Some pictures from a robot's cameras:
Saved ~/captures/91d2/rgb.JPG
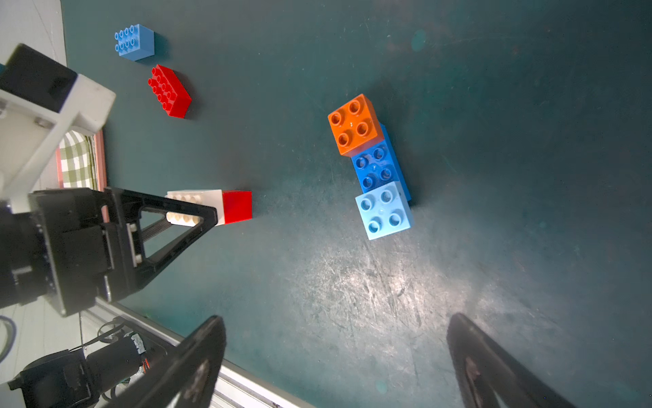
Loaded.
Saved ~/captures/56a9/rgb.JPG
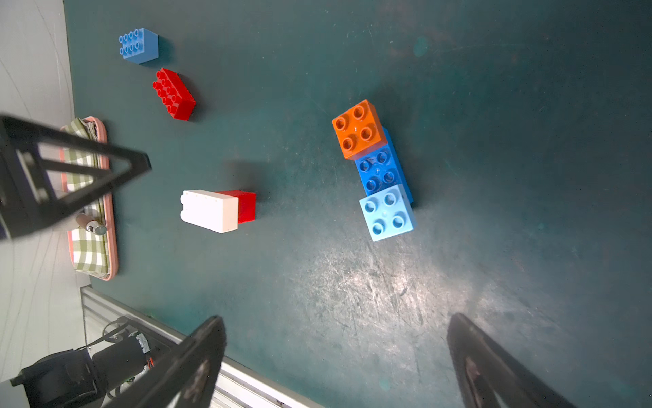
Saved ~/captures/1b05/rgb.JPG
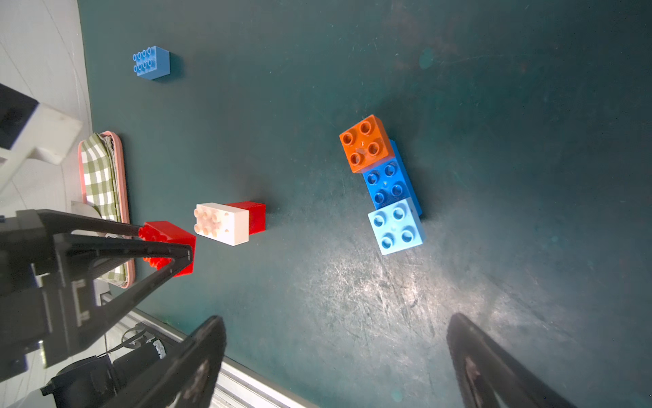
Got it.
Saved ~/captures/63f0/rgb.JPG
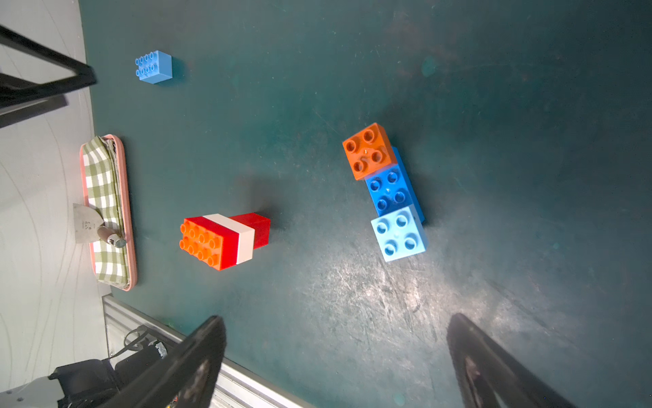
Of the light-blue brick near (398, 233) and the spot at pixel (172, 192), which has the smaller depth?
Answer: the light-blue brick near (398, 233)
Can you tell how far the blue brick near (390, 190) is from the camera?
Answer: 7.6 inches
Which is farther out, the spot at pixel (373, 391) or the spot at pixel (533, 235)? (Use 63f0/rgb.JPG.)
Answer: the spot at pixel (373, 391)
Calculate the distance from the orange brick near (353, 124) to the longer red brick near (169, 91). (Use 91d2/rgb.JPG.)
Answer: 11.3 inches
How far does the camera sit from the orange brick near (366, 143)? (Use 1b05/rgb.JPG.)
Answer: 7.0 inches
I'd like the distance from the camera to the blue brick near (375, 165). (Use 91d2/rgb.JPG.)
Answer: 7.3 inches
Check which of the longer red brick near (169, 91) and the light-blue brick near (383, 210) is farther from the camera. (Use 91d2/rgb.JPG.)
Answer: the longer red brick
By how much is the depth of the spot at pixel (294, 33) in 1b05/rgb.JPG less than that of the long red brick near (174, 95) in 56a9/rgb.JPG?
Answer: 2.4 inches
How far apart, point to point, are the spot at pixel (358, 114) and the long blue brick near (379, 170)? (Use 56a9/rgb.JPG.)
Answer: 1.8 inches
